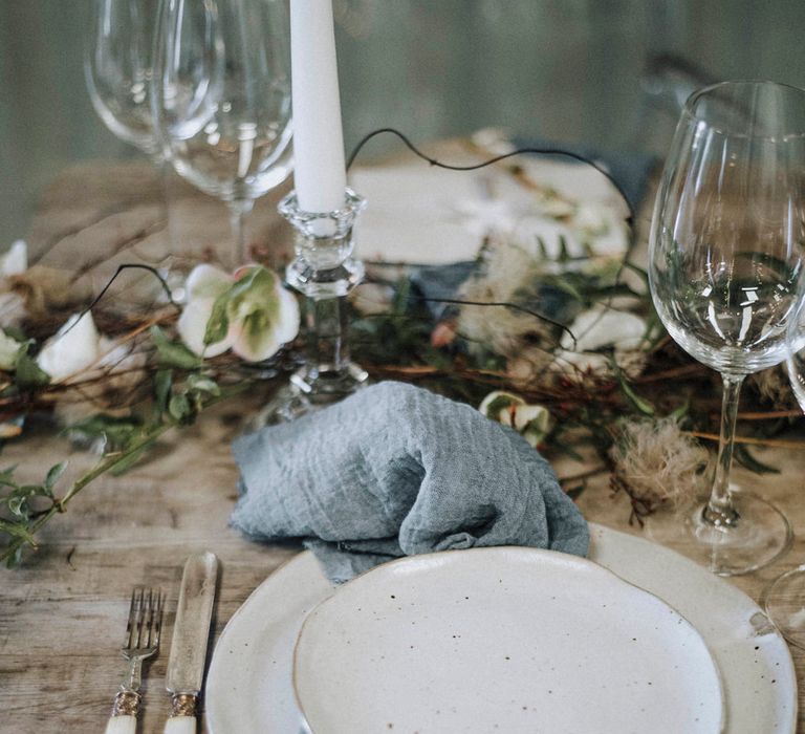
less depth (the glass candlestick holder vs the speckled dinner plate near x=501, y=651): the speckled dinner plate
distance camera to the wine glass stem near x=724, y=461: 82 centimeters
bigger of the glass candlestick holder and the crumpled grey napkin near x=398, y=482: the crumpled grey napkin
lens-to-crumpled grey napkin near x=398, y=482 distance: 79 centimeters
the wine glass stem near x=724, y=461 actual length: 8 centimeters
